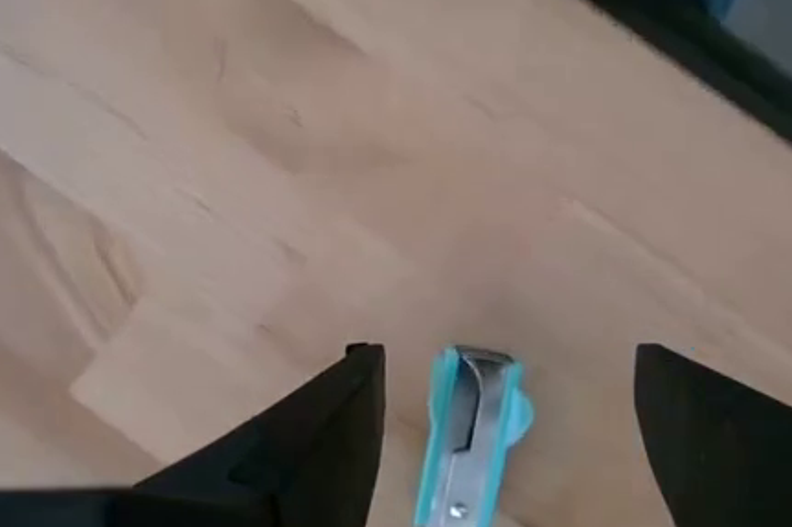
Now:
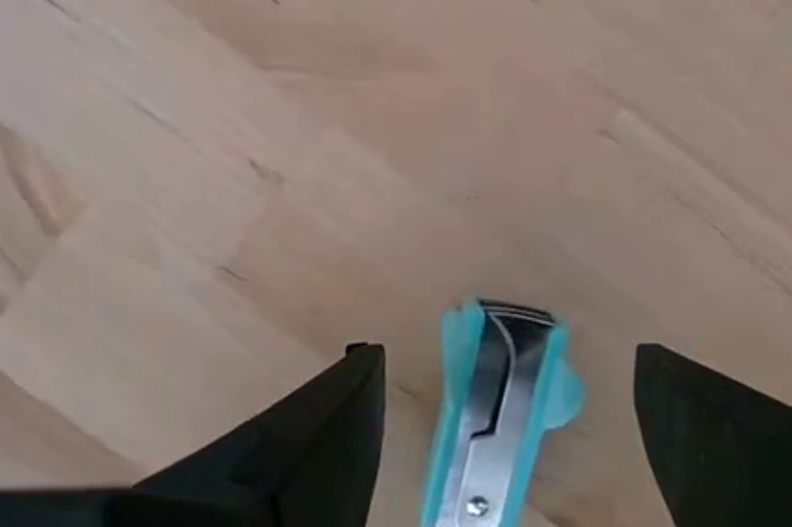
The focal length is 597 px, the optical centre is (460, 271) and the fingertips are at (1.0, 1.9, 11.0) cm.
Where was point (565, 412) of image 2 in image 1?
[519, 430]
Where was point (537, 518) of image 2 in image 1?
[507, 521]
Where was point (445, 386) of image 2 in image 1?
[431, 414]
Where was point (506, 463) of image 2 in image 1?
[480, 474]
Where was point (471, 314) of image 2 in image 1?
[449, 357]
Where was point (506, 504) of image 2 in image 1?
[481, 508]
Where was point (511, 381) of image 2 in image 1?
[482, 407]
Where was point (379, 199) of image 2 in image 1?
[378, 269]
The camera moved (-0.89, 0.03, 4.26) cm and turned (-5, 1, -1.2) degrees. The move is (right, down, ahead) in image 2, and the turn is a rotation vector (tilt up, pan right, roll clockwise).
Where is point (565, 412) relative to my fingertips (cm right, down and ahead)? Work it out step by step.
Same point in image 1: (519, 430)
Lens distortion: small
Without the rotation = (519, 430) rotated by (5, -1, 1.2) degrees = (505, 376)
Shift in x = 505 - 565 = -60 px
Pixels from centre = 505 - 460 = 45 px
Depth = (focal length * move right - pixels from centre * move ahead) / shift = (597 * (-0.89) - 45 * 4.26) / (-60) = (-531.33 - 191.7) / (-60) = -723.03 / (-60) = 12.1 cm
Right of the camera = (x - centre x) * depth / focal length = (565 - 460) * 12.1 / 597 = 2.1 cm
Down from the camera = (y - centre y) * depth / focal length = (412 - 271) * 12.1 / 597 = 2.9 cm
From the fingertips = (right, down, depth) - fingertips = (2.1, 2.9, 12.1) - (1.0, 1.9, 11.0) = (1.1, 1.0, 1.1) cm
Would the fingertips close on that exact spot? maybe
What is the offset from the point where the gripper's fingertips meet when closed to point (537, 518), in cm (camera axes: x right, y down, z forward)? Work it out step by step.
Same point in image 1: (507, 521)
Lens distortion: small
Without the rotation = (507, 521) rotated by (5, -1, 1.2) degrees = (491, 462)
Shift in y = 462 - 518 = -56 px
Pixels from centre = 462 - 271 = 191 px
Depth = (focal length * move down - pixels from centre * move ahead) / shift = (597 * 0.03 - 191 * 4.26) / (-56) = (17.91 - 813.66) / (-56) = -795.75 / (-56) = 14.2 cm
Right of the camera = (x - centre x) * depth / focal length = (537 - 460) * 14.2 / 597 = 1.8 cm
Down from the camera = (y - centre y) * depth / focal length = (518 - 271) * 14.2 / 597 = 5.9 cm
From the fingertips = (right, down, depth) - fingertips = (1.8, 5.9, 14.2) - (1.0, 1.9, 11.0) = (0.8, 4.0, 3.2) cm
Would the fingertips close on that exact spot? no
